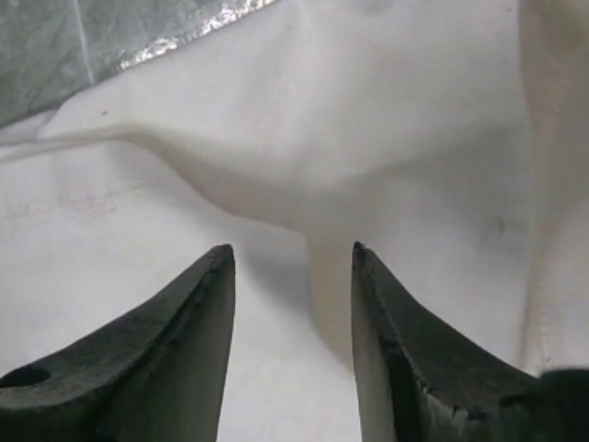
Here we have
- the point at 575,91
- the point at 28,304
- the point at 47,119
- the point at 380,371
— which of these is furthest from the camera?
the point at 28,304

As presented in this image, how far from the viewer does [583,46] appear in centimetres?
14.1

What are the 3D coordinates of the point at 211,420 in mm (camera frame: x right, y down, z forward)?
(-16, 38, 124)

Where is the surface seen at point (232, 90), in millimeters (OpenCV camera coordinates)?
(-17, -35, 171)

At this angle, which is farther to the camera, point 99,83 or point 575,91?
point 99,83

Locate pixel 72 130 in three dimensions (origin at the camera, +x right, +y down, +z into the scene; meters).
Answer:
(-0.066, -0.027, 0.189)

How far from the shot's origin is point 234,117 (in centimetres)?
17.4

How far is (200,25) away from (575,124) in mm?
104

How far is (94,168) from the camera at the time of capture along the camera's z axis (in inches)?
7.15

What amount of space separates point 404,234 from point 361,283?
43mm

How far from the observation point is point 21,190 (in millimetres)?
197

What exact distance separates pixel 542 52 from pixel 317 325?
91 mm

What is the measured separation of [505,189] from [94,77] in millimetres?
129

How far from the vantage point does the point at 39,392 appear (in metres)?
0.069

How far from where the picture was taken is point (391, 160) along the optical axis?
0.157 metres

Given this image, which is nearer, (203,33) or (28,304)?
(203,33)

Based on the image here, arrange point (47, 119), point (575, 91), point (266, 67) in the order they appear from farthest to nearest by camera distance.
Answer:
point (47, 119) → point (266, 67) → point (575, 91)

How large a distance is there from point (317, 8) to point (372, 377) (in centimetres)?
9.3

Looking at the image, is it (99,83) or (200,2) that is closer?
(200,2)

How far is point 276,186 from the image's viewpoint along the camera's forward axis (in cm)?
17.7

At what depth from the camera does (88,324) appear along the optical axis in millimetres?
212

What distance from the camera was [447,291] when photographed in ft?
0.543

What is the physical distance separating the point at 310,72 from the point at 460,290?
6.7 centimetres
